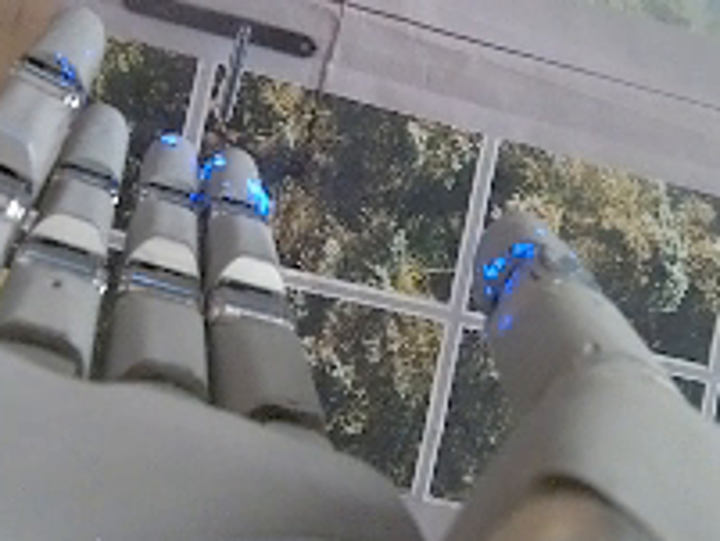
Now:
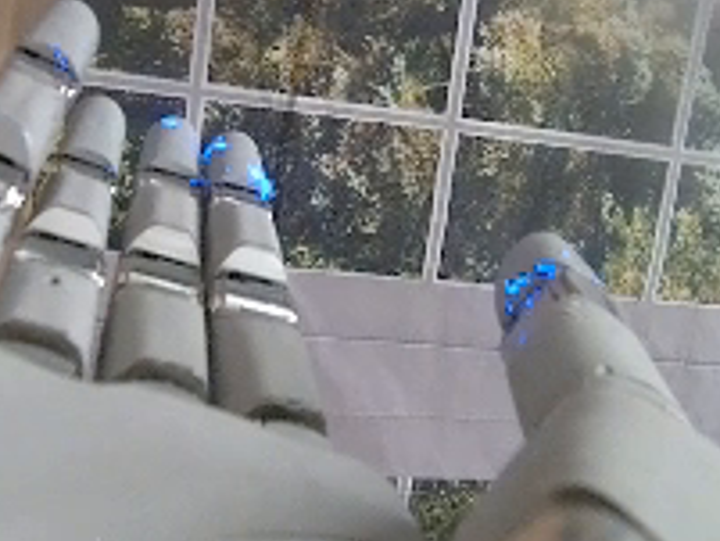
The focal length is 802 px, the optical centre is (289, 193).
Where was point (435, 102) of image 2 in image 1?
[438, 288]
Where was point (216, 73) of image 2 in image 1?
hidden
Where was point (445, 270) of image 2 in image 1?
[439, 486]
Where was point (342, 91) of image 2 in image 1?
[332, 266]
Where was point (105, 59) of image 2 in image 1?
hidden
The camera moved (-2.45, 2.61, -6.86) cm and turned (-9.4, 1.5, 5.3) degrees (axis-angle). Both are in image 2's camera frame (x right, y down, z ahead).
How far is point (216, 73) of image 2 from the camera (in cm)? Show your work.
Match in image 1: hidden, so can't triangulate
Estimated depth: about 57.3 cm
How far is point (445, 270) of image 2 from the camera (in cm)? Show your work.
Match in image 1: (439, 486)
Lens distortion: small, but non-square pixels can throw off triangulation
Estimated depth: about 62.7 cm
